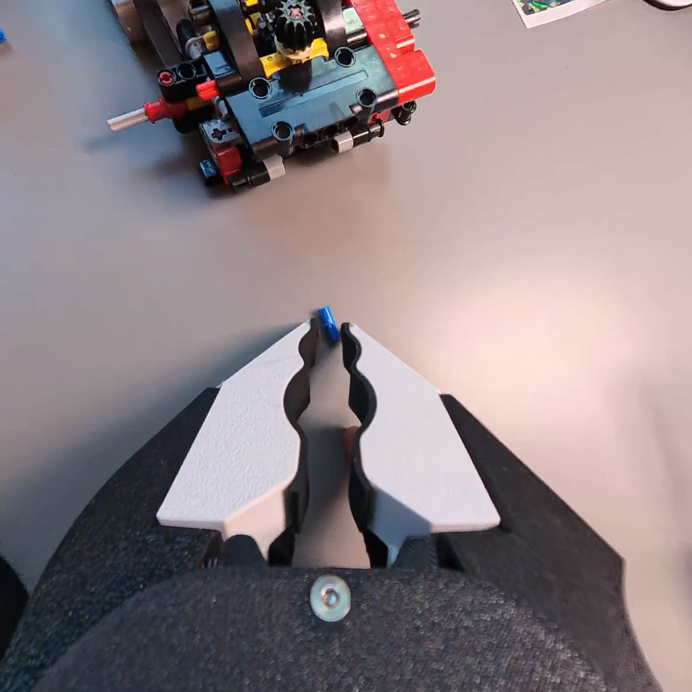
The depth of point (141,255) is 14.5 centimetres.
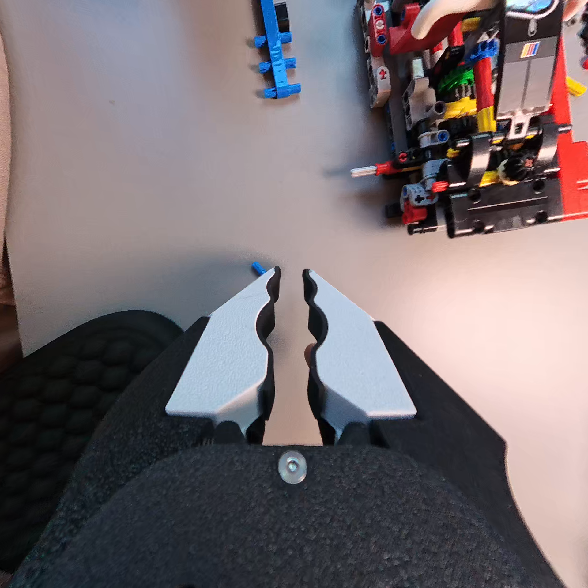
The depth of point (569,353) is 17.9 centimetres.
